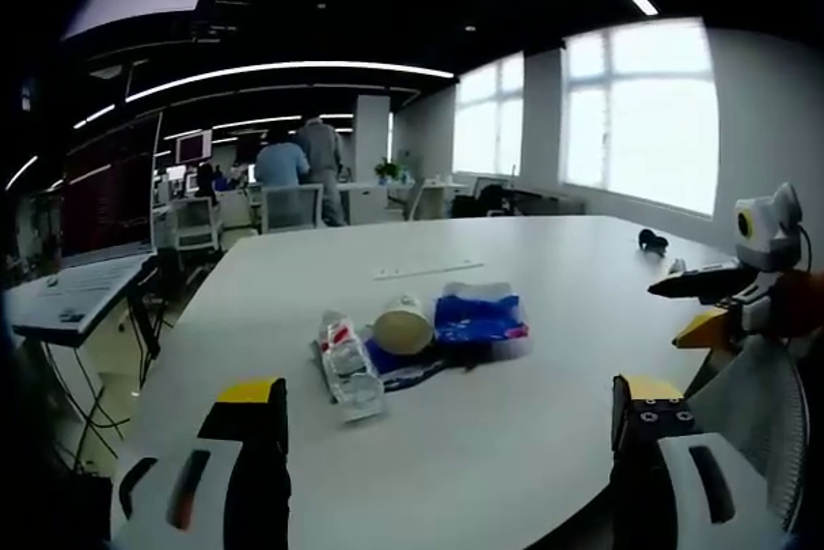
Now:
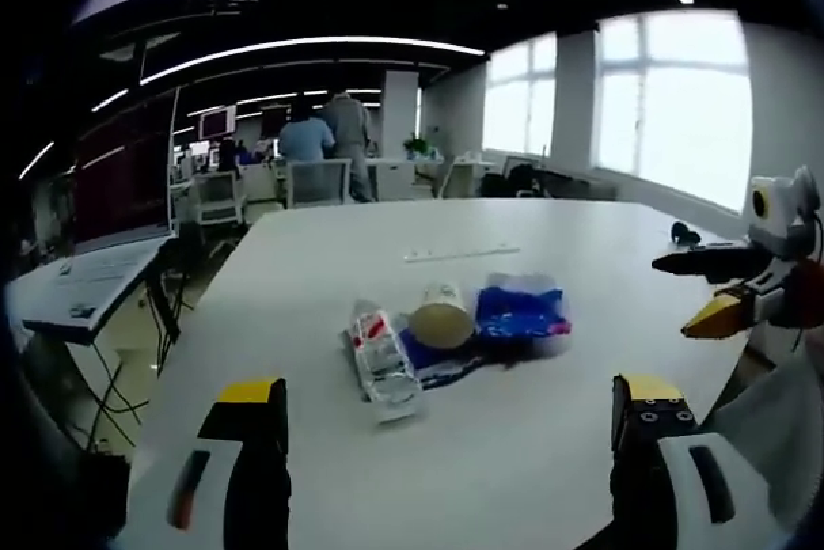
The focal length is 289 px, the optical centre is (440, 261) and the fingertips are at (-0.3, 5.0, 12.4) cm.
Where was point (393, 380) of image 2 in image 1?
[357, 380]
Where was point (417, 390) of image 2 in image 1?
[380, 390]
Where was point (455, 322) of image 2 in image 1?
[415, 329]
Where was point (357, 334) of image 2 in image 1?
[325, 341]
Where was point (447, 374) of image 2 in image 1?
[409, 377]
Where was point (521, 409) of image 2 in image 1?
[481, 407]
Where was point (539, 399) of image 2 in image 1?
[499, 398]
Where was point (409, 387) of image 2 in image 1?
[372, 387]
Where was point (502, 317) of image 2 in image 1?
[460, 323]
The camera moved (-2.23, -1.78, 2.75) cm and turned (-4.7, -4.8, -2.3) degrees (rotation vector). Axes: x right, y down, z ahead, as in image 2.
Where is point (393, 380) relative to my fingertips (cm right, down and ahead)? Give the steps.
Match in image 1: (357, 380)
Lens distortion: too large to triangulate
Depth ≈ 28.0 cm
Right of the camera ≈ -5.0 cm
Down from the camera ≈ 12.4 cm
From the fingertips = (right, down, depth) − fingertips = (-5.0, 12.4, 28.0) − (-0.3, 5.0, 12.4) = (-4.7, 7.4, 15.6) cm
Is that point where the fingertips would close? no
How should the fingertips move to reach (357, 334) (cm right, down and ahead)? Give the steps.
Match in image 1: (325, 341)
Lens distortion: too large to triangulate
Depth ≈ 30.9 cm
Right of the camera ≈ -9.4 cm
Down from the camera ≈ 8.2 cm
From the fingertips = (right, down, depth) − fingertips = (-9.4, 8.2, 30.9) − (-0.3, 5.0, 12.4) = (-9.1, 3.2, 18.5) cm
Is that point where the fingertips would close? no
